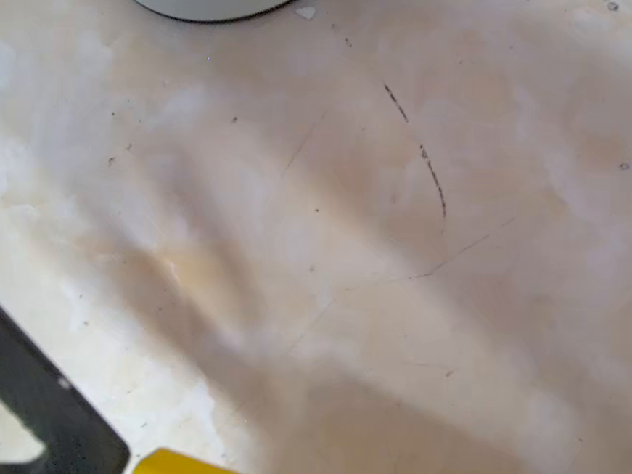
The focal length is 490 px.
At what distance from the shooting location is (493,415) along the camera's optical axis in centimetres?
12.7

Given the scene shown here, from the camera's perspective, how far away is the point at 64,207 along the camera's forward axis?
0.568 ft

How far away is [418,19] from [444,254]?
0.079 meters

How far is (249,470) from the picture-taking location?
0.437 feet

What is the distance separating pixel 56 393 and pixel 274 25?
5.34 inches

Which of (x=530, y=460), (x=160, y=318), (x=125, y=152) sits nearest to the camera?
(x=530, y=460)

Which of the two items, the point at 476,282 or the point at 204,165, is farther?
the point at 204,165

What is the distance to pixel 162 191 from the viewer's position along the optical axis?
0.168 m

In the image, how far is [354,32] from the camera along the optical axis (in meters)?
0.174

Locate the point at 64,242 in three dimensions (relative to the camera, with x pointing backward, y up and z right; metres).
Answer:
(-0.169, -0.002, -0.085)

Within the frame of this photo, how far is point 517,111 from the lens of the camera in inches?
6.06

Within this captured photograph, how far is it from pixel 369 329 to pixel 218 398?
0.158 feet

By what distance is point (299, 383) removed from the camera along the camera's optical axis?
13.9 centimetres

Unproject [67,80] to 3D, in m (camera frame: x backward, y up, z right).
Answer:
(-0.191, 0.054, -0.093)

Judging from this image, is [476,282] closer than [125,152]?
Yes

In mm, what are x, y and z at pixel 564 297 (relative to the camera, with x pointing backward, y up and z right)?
(-133, -16, 69)

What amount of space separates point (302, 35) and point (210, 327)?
0.328 feet

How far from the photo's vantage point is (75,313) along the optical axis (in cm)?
15.9

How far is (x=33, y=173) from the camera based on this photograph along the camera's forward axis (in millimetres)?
180

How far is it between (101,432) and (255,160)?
9.3 centimetres

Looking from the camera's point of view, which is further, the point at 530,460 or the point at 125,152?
the point at 125,152

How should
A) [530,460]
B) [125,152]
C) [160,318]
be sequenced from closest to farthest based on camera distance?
[530,460] < [160,318] < [125,152]

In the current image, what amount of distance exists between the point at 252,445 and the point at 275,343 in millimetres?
27
